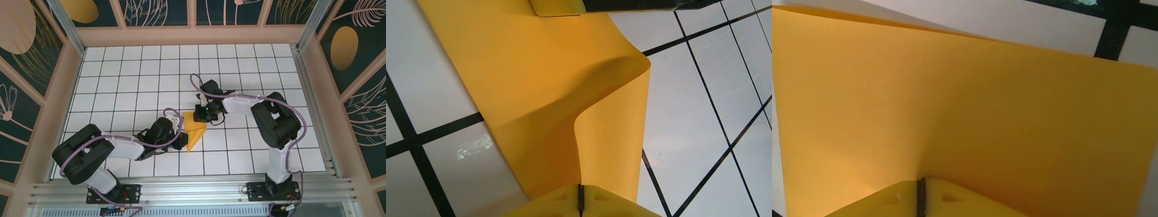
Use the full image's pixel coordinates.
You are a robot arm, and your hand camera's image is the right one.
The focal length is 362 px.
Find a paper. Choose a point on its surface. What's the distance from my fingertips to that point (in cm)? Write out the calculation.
Where the fingertips would meet: pixel (922, 200), depth ≈ 9.3 cm
Paper: pixel (969, 109), depth ≈ 8.1 cm
Ahead = object depth − fingertip depth = 8.1 − 9.3 = -1.2 cm
Right of the fingertips ≈ 1.0 cm
Down from the fingertips ≈ -2.5 cm
Total distance = √(ahead² + right² + down²) = √((-1.2)² + 1.0² + (-2.5)²) = 2.9 cm
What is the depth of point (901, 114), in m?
0.088
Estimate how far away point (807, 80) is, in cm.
10.0
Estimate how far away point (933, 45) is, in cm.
8.0
